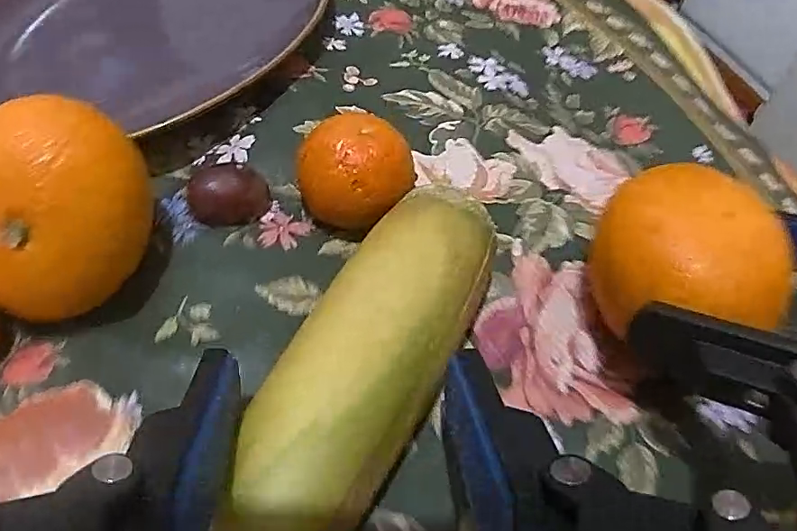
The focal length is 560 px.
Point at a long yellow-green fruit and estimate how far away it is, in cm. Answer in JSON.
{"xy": [328, 422], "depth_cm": 10.8}
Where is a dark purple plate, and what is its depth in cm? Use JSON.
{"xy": [153, 15], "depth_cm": 24.6}
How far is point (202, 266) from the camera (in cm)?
16.6
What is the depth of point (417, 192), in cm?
15.6
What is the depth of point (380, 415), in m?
0.113
